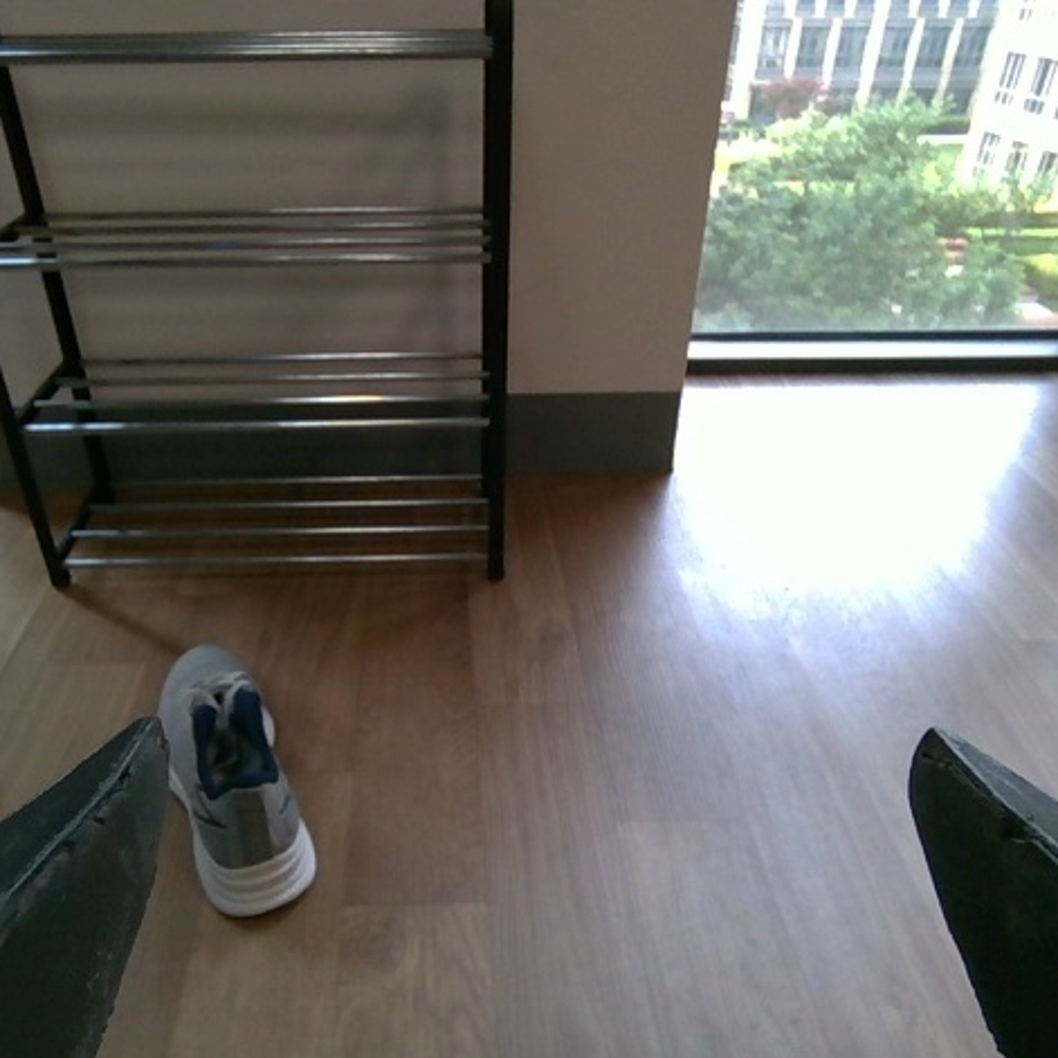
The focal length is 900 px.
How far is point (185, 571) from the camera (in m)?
0.985
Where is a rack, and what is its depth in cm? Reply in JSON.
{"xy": [389, 515], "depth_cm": 109.8}
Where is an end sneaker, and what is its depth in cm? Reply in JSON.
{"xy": [254, 854], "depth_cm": 60.4}
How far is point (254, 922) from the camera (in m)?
0.648
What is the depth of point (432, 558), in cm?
97.7
